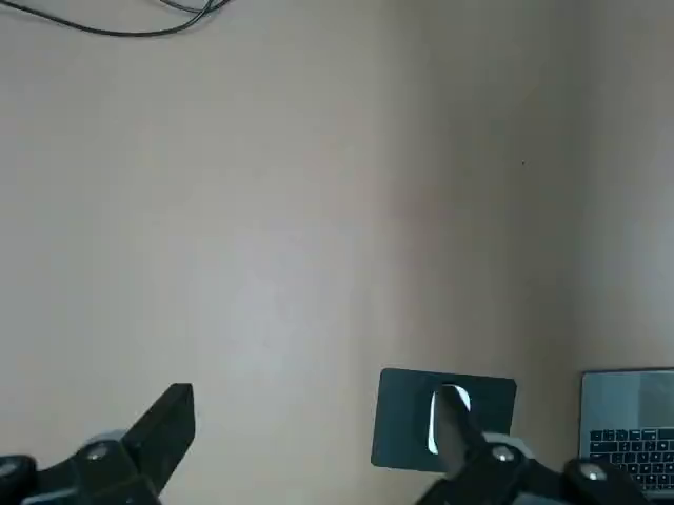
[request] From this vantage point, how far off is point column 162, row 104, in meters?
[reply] I'd say 0.577 meters.
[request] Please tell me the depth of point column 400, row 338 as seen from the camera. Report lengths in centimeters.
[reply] Maybe 61.1 centimeters.
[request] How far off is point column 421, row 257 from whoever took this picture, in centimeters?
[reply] The depth is 59.6 centimeters.
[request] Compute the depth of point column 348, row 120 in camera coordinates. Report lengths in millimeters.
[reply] The depth is 575 millimeters.
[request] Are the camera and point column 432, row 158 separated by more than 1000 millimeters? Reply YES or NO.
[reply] NO
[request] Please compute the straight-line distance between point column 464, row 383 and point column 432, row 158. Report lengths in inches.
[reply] ~13.3 inches
